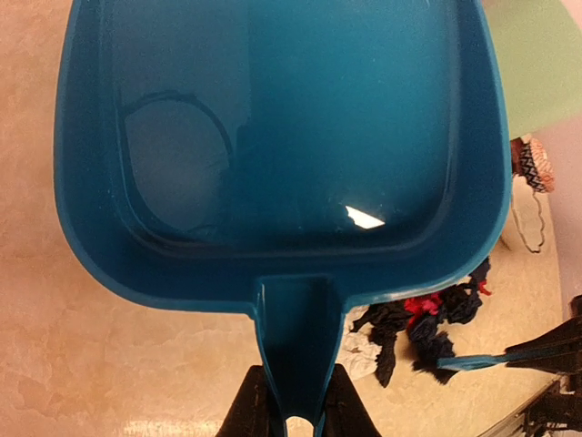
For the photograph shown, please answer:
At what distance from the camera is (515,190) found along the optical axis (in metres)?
0.48

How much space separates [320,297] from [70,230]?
6.1 cm

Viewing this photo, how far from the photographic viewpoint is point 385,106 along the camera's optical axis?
92 mm

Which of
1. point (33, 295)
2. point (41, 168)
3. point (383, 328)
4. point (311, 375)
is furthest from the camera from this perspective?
point (383, 328)

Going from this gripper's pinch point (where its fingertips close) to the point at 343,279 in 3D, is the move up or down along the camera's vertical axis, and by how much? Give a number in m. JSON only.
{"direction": "up", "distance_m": 0.037}

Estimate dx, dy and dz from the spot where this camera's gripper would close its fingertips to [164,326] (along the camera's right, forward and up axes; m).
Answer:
(-0.096, 0.123, -0.029)

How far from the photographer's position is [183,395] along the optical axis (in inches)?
8.19

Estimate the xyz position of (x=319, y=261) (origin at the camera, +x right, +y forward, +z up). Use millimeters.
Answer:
(7, 85, -11)

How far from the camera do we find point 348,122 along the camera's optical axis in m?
0.09

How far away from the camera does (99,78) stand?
0.258 feet

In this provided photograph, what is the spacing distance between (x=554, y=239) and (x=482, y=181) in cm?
78.1

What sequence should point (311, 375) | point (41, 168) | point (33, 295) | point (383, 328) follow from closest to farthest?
1. point (311, 375)
2. point (33, 295)
3. point (41, 168)
4. point (383, 328)

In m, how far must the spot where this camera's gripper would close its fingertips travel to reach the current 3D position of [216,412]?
0.17

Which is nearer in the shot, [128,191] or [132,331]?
[128,191]

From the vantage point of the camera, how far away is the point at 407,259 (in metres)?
0.09

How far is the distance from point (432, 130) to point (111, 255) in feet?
0.32

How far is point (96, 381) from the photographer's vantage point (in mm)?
183

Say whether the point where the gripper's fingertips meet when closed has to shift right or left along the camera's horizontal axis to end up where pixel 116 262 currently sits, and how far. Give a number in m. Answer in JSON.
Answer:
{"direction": "left", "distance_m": 0.044}

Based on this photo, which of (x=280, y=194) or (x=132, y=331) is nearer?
(x=280, y=194)

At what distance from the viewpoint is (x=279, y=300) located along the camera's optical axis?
0.07m

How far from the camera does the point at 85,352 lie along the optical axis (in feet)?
0.61

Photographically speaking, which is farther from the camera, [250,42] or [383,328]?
[383,328]

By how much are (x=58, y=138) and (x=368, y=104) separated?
0.09 m

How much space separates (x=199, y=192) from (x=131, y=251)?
0.085 feet

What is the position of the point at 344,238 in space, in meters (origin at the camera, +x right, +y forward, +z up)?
(0.015, 0.093, -0.006)

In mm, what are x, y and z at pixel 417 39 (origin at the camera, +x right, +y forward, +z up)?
(42, 90, 60)

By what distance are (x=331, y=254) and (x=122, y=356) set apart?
0.19 meters
